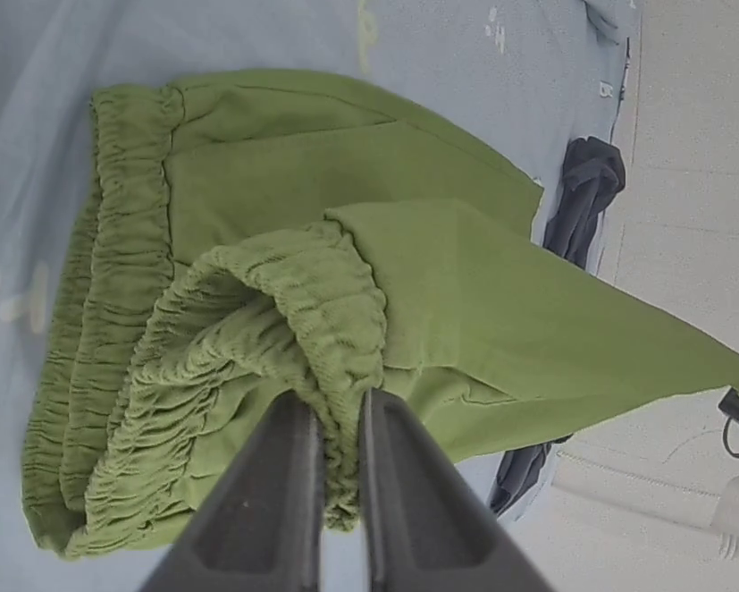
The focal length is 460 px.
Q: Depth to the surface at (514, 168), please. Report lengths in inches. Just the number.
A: 17.9
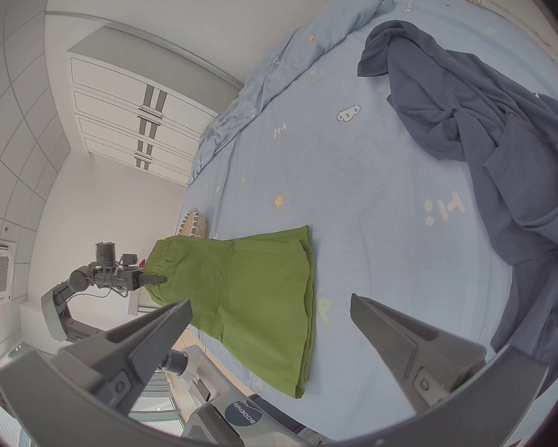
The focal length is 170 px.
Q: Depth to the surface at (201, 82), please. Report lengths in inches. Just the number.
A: 45.1
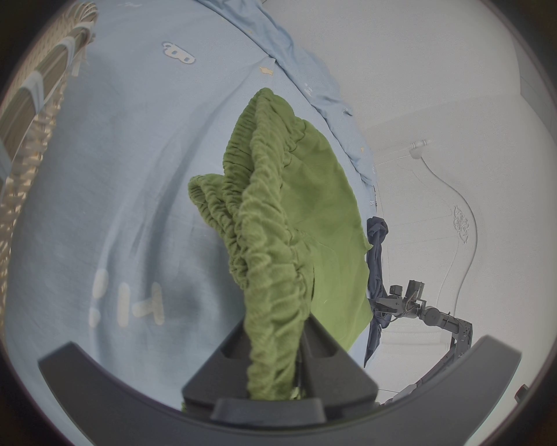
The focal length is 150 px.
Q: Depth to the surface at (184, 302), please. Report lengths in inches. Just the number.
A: 3.4
